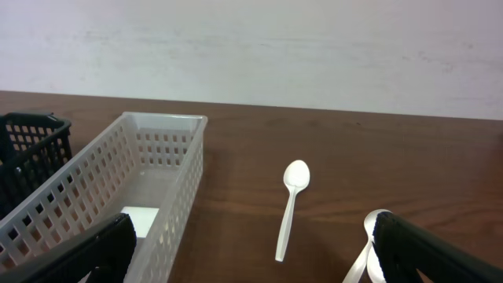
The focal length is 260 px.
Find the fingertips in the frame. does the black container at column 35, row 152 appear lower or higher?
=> higher
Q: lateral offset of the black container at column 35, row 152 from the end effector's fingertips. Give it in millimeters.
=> left 252mm
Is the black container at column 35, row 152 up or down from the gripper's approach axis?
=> down
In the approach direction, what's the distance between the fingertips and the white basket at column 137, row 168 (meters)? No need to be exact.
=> ~0.25m
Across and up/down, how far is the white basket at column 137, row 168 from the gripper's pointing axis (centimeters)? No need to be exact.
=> left 17cm, then down 12cm
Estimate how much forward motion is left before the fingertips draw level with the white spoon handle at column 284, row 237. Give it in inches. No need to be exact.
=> ~6in
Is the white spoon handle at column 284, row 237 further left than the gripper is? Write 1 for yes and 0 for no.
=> 0
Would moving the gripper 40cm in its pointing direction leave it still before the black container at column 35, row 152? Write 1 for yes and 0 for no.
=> 0
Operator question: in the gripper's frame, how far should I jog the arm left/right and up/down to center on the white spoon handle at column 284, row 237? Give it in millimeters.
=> right 40mm, then down 153mm
